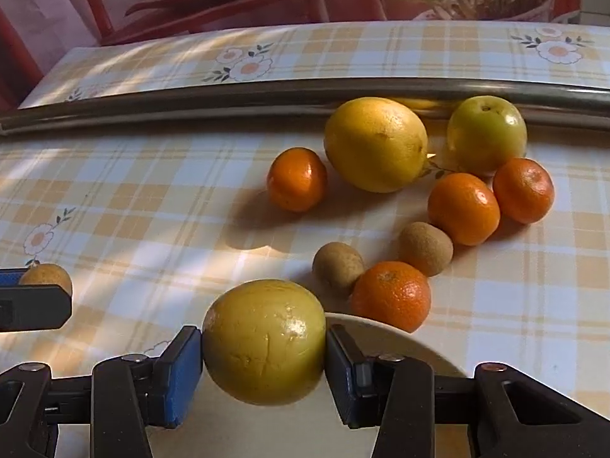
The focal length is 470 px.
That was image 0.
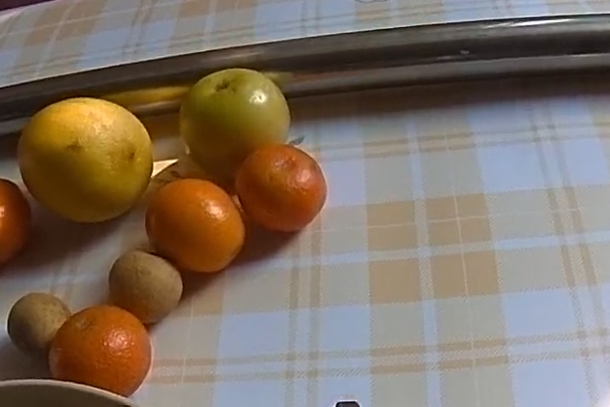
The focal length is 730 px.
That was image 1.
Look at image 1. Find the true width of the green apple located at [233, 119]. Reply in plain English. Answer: About 0.051m across.
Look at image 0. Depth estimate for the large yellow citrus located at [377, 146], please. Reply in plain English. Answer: Looks like 0.240m.
